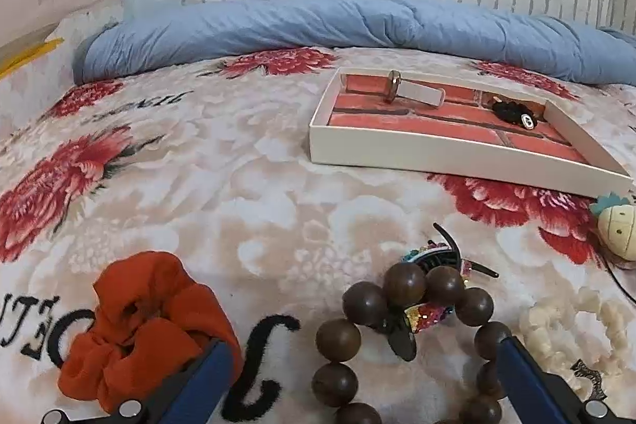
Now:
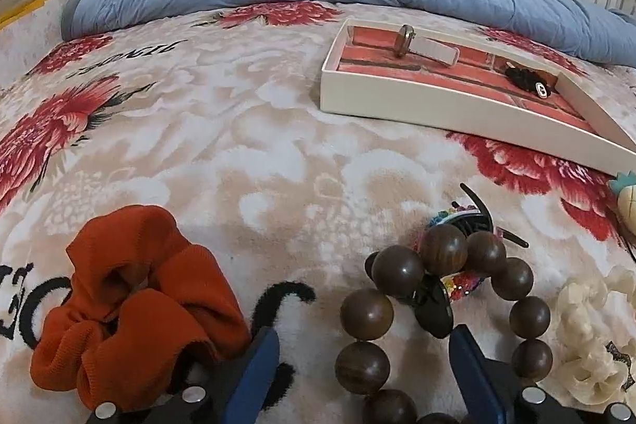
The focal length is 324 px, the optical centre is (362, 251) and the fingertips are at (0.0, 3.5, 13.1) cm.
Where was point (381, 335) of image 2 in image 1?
[350, 357]
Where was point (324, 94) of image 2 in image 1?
[313, 147]
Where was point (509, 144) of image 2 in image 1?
[489, 180]
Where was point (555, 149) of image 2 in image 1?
[535, 180]
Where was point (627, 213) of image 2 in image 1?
[606, 234]
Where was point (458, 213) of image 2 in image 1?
[429, 251]
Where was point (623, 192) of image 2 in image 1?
[603, 214]
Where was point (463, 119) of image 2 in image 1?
[442, 162]
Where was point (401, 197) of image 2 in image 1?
[380, 239]
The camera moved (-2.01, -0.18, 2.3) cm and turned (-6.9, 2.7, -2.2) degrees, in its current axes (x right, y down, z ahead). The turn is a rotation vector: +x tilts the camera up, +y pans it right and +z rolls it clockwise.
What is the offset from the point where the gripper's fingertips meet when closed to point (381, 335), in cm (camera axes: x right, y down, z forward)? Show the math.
In image 1: (350, 357)
Lens distortion: small
Corrected for the turn = (350, 357) rotated by (6.9, -2.7, 2.2) degrees = (332, 315)
Shift in x = 332 − 381 = -49 px
Pixels from centre = 332 − 362 = -30 px
Depth = (focal length × move right − pixels from centre × move ahead) / shift = (324 × (-2.01) − (-30) × 2.3) / (-49) = (-651.24 − (-69)) / (-49) = -582.24 / (-49) = 11.9 cm
Right of the camera = (x − centre x) × depth / focal length = (381 − 362) × 11.9 / 324 = 0.7 cm
Down from the camera = (y − centre y) × depth / focal length = (335 − 251) × 11.9 / 324 = 3.1 cm
Offset = (right, down, depth) − fingertips = (0.7, 3.1, 11.9) − (0.0, 3.5, 13.1) = (0.7, -0.4, -1.2) cm
Between the fingers? yes
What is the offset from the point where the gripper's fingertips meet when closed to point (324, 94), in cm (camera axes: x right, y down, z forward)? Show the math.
In image 1: (313, 147)
Lens distortion: noticeable, but triangulation still works here
Corrected for the turn = (313, 147) rotated by (6.9, -2.7, 2.2) degrees = (300, 99)
Shift in x = 300 − 324 = -24 px
Pixels from centre = 300 − 362 = -62 px
Depth = (focal length × move right − pixels from centre × move ahead) / shift = (324 × (-2.01) − (-62) × 2.3) / (-24) = (-651.24 − (-142.6)) / (-24) = -508.64 / (-24) = 21.2 cm
Right of the camera ≈ -2.7 cm
Down from the camera ≈ -11.3 cm
Offset = (right, down, depth) − fingertips = (-2.7, -11.3, 21.2) − (0.0, 3.5, 13.1) = (-2.7, -14.8, 8.1) cm
Between the fingers? no
